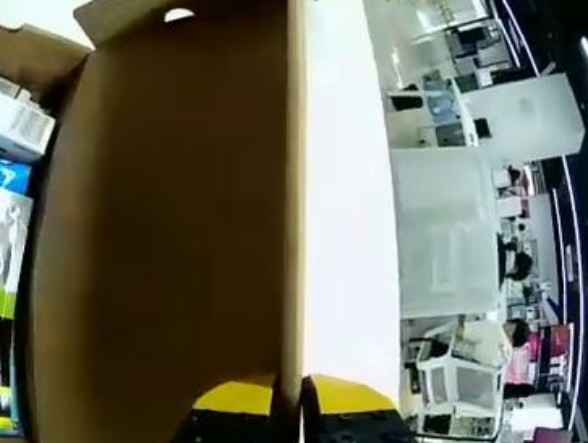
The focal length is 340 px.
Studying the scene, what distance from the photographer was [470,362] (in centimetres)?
190.0

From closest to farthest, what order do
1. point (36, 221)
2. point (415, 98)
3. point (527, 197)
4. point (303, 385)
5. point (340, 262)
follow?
point (303, 385) < point (36, 221) < point (340, 262) < point (415, 98) < point (527, 197)

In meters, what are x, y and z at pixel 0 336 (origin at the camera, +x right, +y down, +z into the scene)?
(-0.183, 0.073, 0.146)

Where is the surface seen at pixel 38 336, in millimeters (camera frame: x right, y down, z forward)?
(-153, 70, 154)

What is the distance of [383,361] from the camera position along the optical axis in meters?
0.69

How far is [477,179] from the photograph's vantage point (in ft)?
2.72

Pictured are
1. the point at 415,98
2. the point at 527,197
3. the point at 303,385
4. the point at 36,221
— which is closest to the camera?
the point at 303,385

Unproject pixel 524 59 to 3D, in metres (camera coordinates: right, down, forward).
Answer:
(3.647, -2.528, 4.032)

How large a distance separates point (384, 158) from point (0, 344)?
84.4cm

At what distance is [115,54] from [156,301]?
0.567ft

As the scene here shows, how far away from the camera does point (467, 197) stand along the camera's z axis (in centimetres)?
82.9

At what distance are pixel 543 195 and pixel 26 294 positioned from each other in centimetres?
559.1

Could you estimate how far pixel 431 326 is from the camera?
2.38 metres

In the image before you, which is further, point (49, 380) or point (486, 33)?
point (486, 33)

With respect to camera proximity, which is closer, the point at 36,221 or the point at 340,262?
the point at 36,221

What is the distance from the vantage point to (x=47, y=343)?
0.15 metres

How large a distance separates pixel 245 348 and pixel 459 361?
7.538 feet

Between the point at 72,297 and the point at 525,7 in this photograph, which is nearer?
the point at 72,297

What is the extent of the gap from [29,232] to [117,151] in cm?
8.8

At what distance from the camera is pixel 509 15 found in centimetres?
393.8

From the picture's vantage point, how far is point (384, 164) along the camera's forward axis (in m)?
0.83

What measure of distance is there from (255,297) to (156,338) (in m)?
0.05

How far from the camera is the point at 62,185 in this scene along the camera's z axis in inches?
6.92
